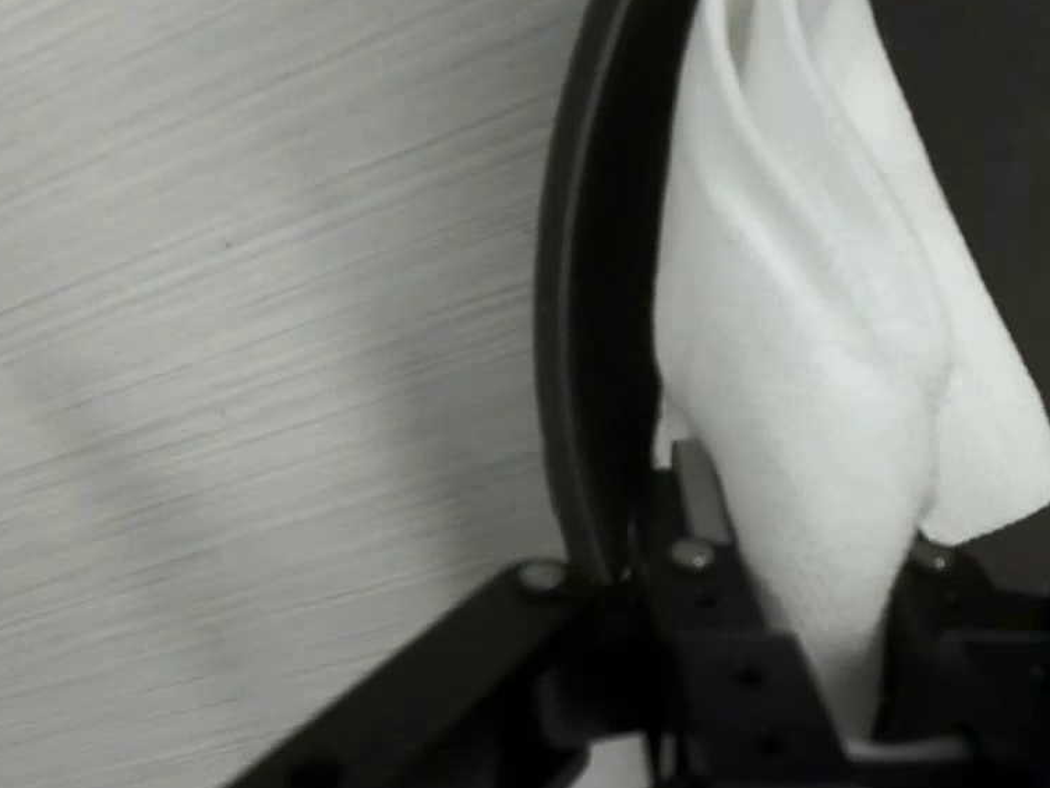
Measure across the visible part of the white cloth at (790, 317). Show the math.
Actual size ~ 5.0 cm
Opposite edges: (658, 372), (965, 246)
Size in pixels = sqrt((965 - 658)**2 + (372 - 246)**2) = 332 px
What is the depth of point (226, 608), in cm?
27.7
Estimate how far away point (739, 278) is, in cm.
13.6
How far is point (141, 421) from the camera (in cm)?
25.9
